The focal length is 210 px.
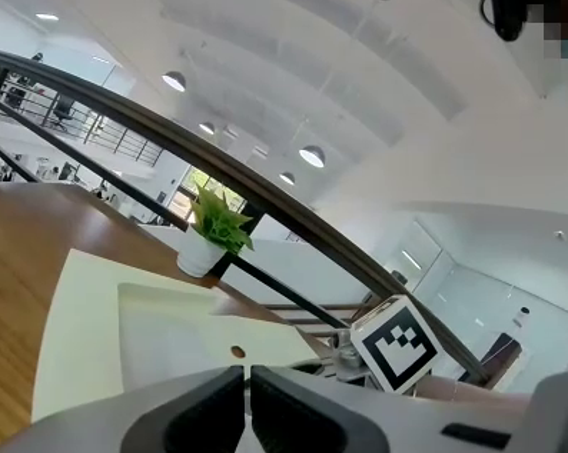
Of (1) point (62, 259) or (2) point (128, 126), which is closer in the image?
(1) point (62, 259)

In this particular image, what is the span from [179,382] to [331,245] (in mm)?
574

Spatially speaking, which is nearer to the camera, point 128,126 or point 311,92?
point 128,126

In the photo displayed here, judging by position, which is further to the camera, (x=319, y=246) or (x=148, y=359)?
(x=319, y=246)

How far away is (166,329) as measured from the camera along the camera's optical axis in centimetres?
24.4

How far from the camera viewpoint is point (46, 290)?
152 mm

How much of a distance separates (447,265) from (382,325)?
443.9cm

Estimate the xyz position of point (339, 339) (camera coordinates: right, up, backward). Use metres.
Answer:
(0.063, -0.118, -0.212)

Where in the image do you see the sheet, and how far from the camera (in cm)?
(178,329), 26.0 cm

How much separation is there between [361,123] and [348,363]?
453.1cm

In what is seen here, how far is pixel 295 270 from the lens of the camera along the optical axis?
206.8cm

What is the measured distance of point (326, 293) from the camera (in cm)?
217.2

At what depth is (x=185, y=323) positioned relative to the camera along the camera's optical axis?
0.280 m

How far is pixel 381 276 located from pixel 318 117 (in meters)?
4.543

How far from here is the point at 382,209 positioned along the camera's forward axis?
3.584m

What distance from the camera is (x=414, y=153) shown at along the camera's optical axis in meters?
3.283

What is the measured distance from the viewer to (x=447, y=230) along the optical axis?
325.8cm

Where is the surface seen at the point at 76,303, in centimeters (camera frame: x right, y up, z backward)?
(-17.3, -6.0, -12.3)
